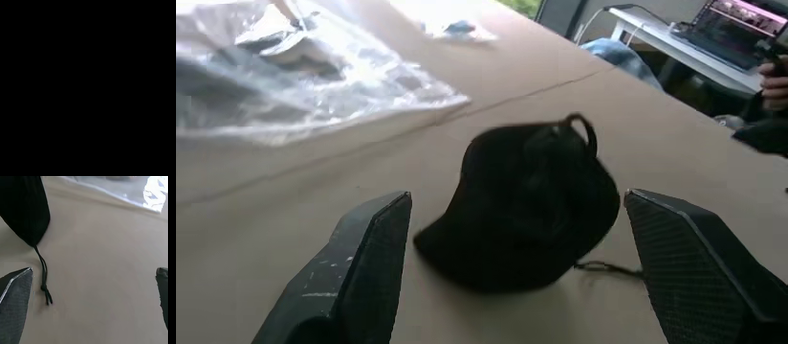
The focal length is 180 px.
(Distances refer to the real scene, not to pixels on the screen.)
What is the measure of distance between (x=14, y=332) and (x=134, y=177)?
1.191 ft

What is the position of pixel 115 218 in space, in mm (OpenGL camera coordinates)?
(49, 65, -281)

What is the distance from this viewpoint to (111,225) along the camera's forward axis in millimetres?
270

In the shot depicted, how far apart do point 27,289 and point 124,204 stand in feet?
0.849

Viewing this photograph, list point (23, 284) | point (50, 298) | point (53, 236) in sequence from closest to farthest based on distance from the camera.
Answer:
1. point (23, 284)
2. point (50, 298)
3. point (53, 236)

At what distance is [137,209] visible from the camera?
295 mm

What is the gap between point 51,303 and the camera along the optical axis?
18.2cm

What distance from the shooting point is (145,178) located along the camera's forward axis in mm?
352

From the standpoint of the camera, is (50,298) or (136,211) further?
(136,211)

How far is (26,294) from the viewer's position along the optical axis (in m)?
0.089

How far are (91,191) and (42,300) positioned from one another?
9.26 inches

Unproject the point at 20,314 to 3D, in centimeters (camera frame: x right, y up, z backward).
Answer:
(-2.8, -2.4, -7.9)

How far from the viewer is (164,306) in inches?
3.64

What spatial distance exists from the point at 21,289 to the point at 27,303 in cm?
1.2

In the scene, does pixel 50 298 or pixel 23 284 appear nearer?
pixel 23 284

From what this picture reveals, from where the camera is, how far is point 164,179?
352 mm

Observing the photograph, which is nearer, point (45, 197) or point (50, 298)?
point (50, 298)

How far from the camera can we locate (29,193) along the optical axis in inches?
8.96

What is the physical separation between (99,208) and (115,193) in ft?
0.183

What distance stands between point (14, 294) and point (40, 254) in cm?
16.0

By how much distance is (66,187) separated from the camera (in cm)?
35.0

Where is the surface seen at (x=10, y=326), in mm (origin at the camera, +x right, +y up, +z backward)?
(-29, -26, -68)

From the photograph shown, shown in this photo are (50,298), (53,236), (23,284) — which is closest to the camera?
(23,284)
